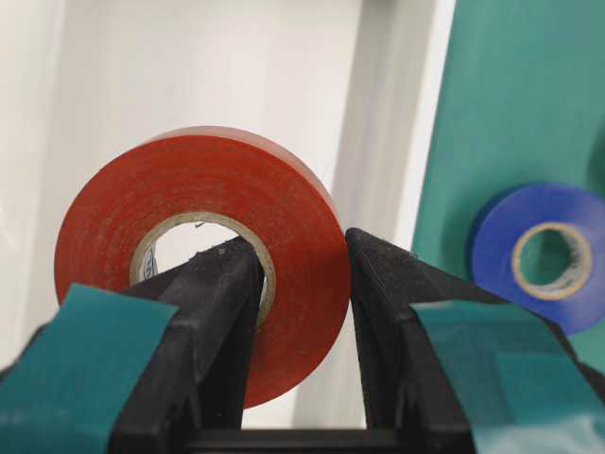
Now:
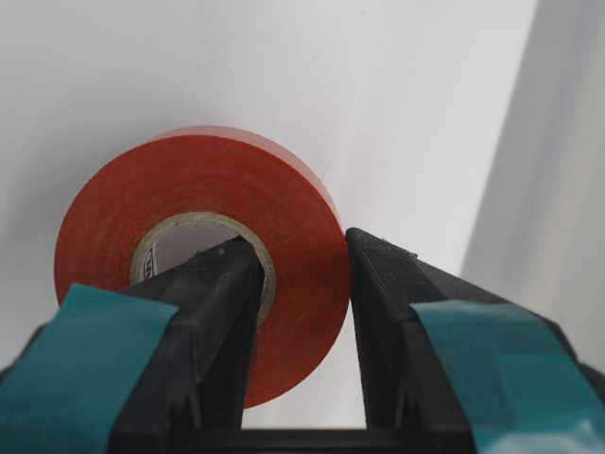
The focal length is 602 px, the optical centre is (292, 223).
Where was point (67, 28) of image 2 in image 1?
[95, 100]
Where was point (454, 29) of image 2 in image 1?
[306, 84]
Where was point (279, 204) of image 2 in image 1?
moved
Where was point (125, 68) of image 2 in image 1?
[128, 120]
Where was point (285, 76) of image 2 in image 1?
[217, 117]
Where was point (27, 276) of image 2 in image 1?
hidden
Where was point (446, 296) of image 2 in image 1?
on the gripper
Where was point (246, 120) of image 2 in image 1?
hidden
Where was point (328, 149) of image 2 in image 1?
hidden
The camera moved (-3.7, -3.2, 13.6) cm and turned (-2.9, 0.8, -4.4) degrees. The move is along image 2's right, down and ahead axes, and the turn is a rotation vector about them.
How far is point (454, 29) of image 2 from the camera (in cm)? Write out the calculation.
Match in image 1: (306, 84)
Lens distortion: small
With the camera's turn undone = (306, 84) rotated by (2.9, -0.8, 4.4) degrees = (310, 53)
Disparity in x = 310 - 454 = -144 px
Pixels from centre = 310 - 292 = 18 px
Depth = (focal length · move right - pixels from centre · move ahead) / disparity = (602 · (-3.7) - 18 · 13.6) / (-144) = (-2227.4 - 244.8) / (-144) = -2472.2 / (-144) = 17.2 cm
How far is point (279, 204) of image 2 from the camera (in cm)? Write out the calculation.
Match in image 1: it moved, so can't triangulate
Depth ≈ 13.8 cm
